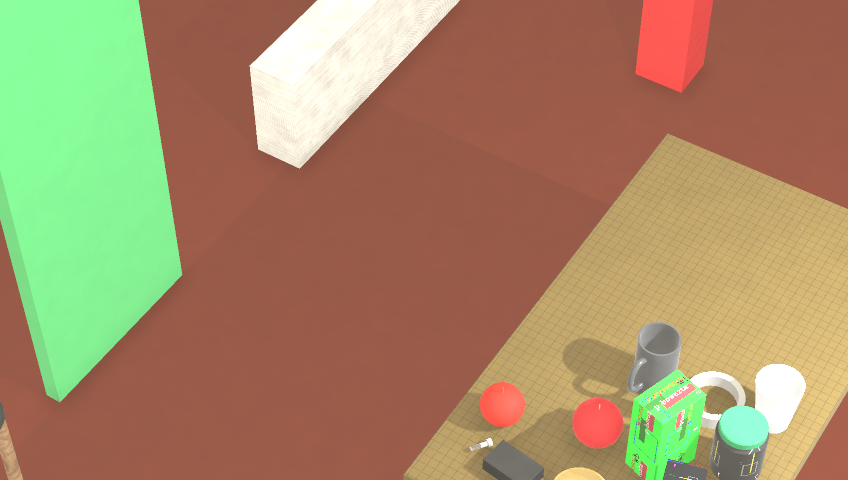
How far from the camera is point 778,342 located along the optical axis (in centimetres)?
295.5

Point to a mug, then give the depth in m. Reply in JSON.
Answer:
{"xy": [654, 356], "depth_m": 2.801}

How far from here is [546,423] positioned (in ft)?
9.339

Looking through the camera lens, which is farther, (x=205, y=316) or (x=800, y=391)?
(x=205, y=316)

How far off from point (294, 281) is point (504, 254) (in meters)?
0.507

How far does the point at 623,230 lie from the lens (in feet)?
10.248

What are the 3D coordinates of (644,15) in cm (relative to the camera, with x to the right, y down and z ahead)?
(56.1, -57.1, 456.5)

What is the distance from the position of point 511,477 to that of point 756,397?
405mm

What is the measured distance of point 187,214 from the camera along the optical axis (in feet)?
14.415

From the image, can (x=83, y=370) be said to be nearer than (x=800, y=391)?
No

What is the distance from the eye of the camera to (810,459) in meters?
3.898

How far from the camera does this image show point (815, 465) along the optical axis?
388.8 cm

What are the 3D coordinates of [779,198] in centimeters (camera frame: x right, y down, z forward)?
(62.9, -7.3, 317.3)

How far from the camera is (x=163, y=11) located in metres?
4.902

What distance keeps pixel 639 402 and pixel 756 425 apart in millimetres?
191

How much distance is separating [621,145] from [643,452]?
6.268 ft

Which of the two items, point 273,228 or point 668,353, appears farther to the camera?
point 273,228

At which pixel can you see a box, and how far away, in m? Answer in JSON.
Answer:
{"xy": [511, 464], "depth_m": 2.762}

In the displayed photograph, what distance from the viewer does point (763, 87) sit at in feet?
15.382
